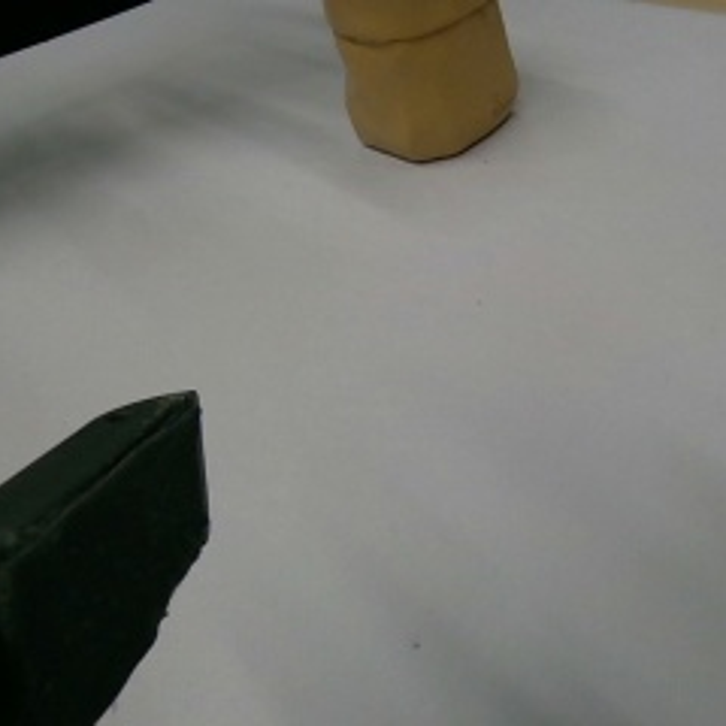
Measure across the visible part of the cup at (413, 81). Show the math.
Actual size ≈ 8.0 cm
Endpoints: (346, 81), (515, 81)
Size in the image = 515 − 346 = 169 px
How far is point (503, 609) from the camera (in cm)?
16.0
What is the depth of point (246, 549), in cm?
18.3
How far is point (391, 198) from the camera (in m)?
0.297
